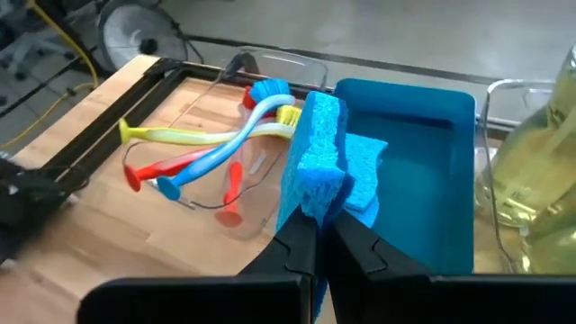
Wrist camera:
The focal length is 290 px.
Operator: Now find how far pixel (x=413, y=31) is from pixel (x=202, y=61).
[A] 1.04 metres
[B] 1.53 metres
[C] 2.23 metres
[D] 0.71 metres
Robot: B
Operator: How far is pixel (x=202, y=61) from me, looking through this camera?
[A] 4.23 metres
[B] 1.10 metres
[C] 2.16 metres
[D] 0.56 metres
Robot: C
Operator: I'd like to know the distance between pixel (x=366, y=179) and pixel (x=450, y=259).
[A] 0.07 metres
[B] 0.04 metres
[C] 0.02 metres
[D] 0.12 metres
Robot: D
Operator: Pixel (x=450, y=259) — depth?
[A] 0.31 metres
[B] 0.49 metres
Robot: A
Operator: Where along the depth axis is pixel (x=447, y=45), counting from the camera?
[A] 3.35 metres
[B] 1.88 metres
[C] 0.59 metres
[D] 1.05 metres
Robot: B
